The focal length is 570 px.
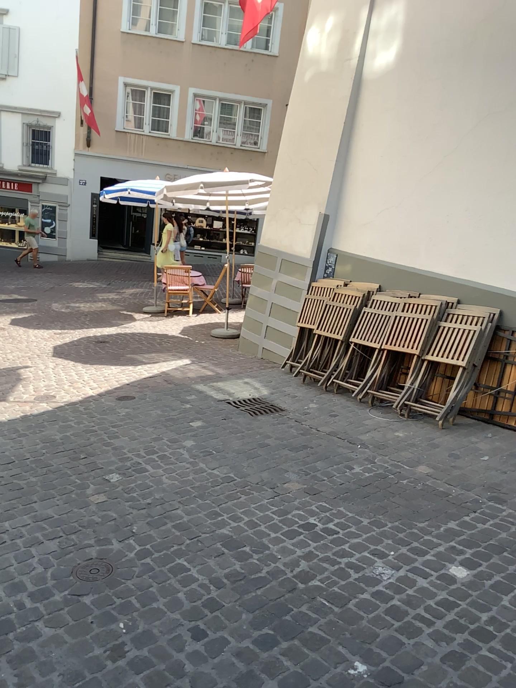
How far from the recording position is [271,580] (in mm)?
2498

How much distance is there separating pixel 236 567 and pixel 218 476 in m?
1.01

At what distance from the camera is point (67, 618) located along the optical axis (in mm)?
2264

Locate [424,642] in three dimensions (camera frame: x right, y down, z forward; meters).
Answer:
(0.61, 1.11, 2.12)

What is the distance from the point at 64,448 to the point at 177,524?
1.35 meters

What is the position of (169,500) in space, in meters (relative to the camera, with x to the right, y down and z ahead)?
(-0.51, 0.89, 3.24)

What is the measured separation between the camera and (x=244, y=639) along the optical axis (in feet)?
7.02

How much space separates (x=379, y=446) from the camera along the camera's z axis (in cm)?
416

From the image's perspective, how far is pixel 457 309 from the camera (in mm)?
4926

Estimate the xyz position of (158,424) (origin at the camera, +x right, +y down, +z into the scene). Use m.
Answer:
(-0.79, 0.65, 4.48)

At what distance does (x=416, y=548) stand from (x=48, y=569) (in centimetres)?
172

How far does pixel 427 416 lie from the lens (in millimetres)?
4832

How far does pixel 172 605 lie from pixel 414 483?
70.2 inches

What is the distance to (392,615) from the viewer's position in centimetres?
226

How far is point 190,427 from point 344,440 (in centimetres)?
118

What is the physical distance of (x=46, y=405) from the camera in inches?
191

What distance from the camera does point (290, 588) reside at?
8.01 ft

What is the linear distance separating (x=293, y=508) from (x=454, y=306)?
264 cm
